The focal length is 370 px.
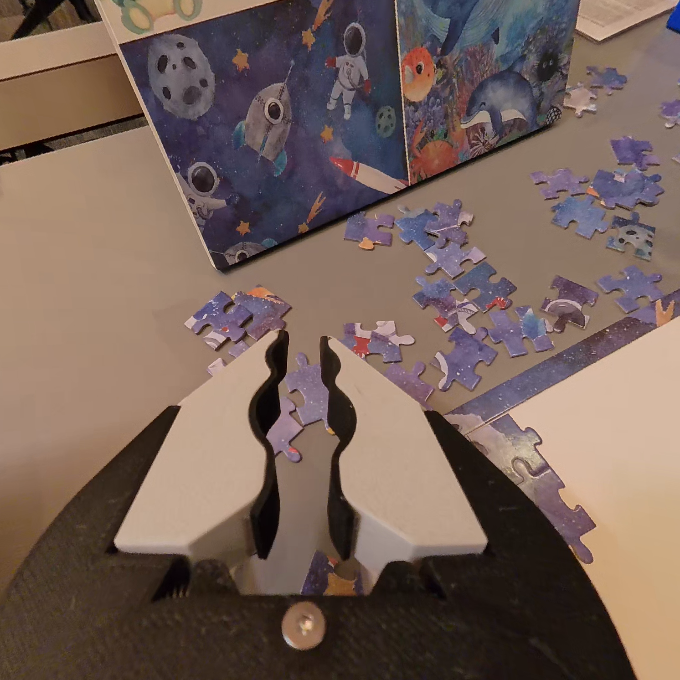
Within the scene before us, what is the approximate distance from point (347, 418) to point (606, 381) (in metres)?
0.186

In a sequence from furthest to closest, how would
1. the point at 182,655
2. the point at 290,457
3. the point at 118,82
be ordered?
the point at 118,82 → the point at 290,457 → the point at 182,655

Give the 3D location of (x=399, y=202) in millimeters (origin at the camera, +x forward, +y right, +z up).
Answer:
(279, 41, 96)

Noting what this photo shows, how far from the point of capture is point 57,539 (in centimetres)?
5.7

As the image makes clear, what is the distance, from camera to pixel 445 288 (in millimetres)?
242

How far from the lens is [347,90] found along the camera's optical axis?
0.231 meters

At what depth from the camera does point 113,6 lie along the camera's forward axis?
0.534 feet

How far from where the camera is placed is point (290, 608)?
1.89 inches

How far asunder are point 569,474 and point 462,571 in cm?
16.2

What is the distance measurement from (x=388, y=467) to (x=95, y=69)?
0.438 m

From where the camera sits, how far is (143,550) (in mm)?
57

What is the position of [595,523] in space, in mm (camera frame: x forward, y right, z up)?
(177, 120, -89)

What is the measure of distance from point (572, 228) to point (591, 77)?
19.2 cm

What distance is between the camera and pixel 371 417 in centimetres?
9.2

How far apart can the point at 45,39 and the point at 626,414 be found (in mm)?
559

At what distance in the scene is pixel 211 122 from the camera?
0.199 m

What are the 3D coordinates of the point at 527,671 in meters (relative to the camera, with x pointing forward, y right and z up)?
(0.044, 0.023, -0.042)

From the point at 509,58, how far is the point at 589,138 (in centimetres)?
10.0

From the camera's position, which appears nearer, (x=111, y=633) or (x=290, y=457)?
(x=111, y=633)

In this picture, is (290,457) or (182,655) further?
(290,457)

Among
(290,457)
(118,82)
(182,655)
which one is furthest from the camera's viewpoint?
(118,82)

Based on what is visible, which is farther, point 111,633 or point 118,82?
point 118,82

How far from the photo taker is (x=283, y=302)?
0.227 m
